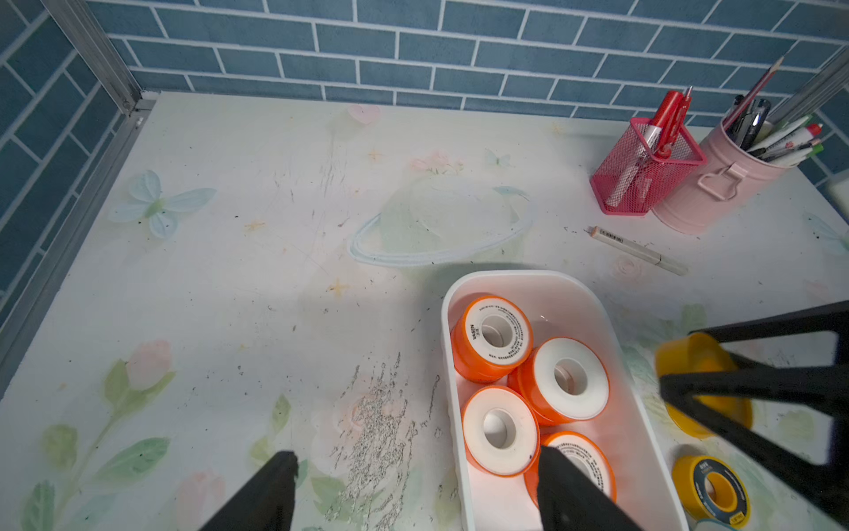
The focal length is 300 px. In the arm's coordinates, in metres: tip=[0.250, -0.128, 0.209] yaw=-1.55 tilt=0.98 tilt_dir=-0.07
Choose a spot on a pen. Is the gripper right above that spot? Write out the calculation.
Pen: pixel (638, 250)
Spot straight below the gripper: (385, 457)
Error right in the image ≈ 0.337 m
Error up in the image ≈ 0.231 m
Image right, in the arm's axes = (cos(yaw), sin(yaw)) = (cos(-1.55), sin(-1.55)) = (0.021, -1.000)
Image up, in the arm's axes = (-sin(yaw), cos(yaw)) = (1.000, 0.021)
Move = error right × image right + error up × image up = 0.337 × (0.021, -1.000) + 0.231 × (1.000, 0.021) = (0.238, -0.332) m
New position = tip + move = (0.250, -0.128) + (0.238, -0.332) = (0.488, -0.460) m
Distance to move = √(0.238² + (-0.332)²) = 0.408 m
Lined up (within 0.02 m)? 0.408 ≥ 0.02, so no
